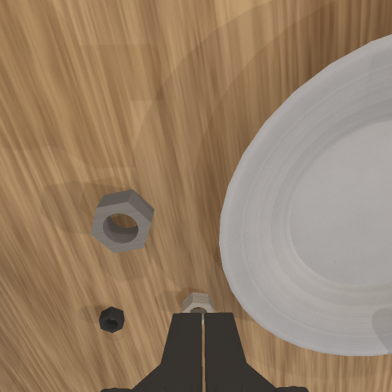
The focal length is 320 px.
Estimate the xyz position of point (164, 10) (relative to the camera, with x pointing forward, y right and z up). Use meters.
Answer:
(0.121, -0.012, 0.071)

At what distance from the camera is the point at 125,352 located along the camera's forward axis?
8.12 inches

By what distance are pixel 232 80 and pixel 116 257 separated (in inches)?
4.25

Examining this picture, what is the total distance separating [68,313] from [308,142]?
0.165 m

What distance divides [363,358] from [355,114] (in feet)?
0.563

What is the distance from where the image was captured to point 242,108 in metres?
0.137

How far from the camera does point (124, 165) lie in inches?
5.85

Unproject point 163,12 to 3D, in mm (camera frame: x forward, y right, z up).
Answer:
(121, -12, 70)

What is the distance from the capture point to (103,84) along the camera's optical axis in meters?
0.132

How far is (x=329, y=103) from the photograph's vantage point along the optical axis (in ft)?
0.399

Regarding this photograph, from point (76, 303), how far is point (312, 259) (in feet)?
0.450

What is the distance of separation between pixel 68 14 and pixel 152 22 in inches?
1.25

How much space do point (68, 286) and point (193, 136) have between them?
11.3 cm

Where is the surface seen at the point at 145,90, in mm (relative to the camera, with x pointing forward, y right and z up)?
(134, -22, 44)

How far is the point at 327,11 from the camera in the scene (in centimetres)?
12.1

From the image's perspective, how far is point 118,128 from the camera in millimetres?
141

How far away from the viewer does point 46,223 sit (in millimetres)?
162

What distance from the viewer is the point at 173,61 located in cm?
12.9
